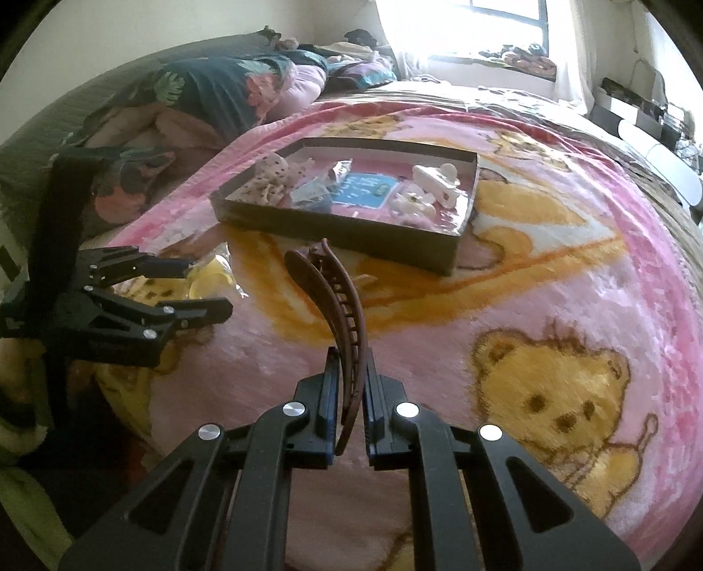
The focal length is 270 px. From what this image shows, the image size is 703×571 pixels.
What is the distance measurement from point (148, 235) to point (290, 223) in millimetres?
298

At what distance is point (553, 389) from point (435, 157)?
340mm

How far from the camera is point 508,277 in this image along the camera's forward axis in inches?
8.26

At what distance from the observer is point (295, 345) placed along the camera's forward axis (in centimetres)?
18.5

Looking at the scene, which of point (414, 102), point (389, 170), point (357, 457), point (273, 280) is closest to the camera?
point (357, 457)

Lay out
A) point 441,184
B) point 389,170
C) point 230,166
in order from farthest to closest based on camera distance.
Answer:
point 230,166
point 389,170
point 441,184

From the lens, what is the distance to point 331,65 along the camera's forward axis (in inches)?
44.21

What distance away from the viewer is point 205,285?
0.604 feet

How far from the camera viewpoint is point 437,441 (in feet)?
0.195

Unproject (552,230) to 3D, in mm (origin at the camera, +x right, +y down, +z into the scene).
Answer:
(231, -64, 247)

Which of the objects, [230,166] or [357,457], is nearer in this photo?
[357,457]

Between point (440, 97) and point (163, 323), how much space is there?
1.158 m

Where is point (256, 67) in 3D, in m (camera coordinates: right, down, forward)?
(-0.257, -0.600, 0.535)

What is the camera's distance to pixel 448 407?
143mm

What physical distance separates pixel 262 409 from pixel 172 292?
6.68 inches

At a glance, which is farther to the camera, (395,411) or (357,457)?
(357,457)

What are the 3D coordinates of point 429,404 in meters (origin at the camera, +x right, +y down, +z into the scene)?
(0.047, 0.070, 0.146)

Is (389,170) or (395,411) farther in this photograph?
(389,170)

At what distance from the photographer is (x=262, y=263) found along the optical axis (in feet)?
0.832

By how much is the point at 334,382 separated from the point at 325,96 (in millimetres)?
1363

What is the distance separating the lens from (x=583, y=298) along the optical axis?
18.1cm

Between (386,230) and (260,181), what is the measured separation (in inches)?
8.25

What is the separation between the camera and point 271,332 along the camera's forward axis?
0.638ft
